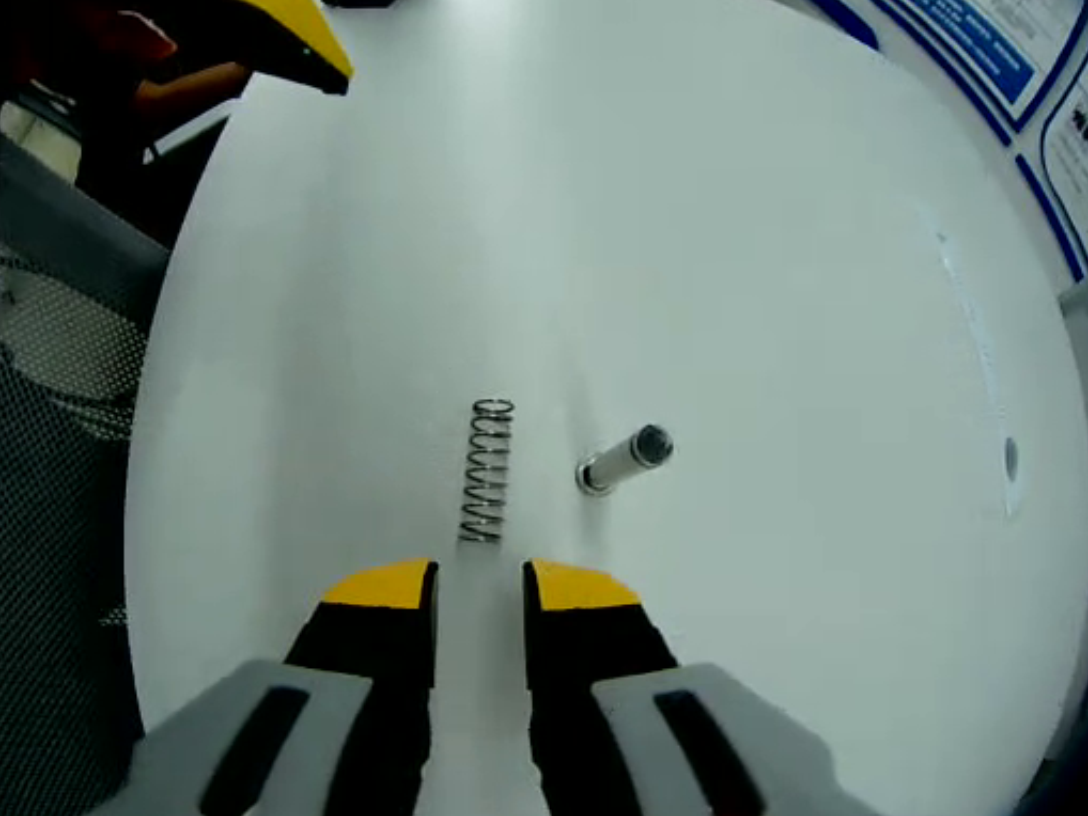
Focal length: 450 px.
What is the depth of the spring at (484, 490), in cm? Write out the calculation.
Actual size ~ 5.5 cm
Edge pixels: (481, 542), (492, 399)
Size in the image = sqrt((492 - 481)**2 + (542 - 399)**2) = 143 px
Depth = focal length * actual size / size in the image = 450 * 5.5 / 143 = 17.3 cm
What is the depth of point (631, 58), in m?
0.286
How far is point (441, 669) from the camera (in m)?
0.132
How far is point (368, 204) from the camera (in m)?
0.214
